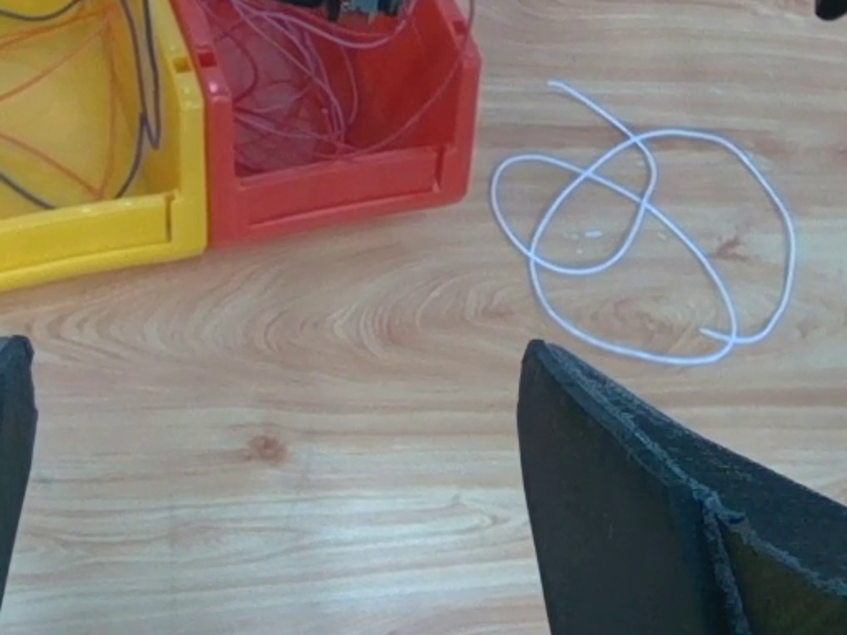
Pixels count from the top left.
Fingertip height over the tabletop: 28 centimetres.
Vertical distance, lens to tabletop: 42 centimetres.
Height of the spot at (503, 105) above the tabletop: 0 centimetres.
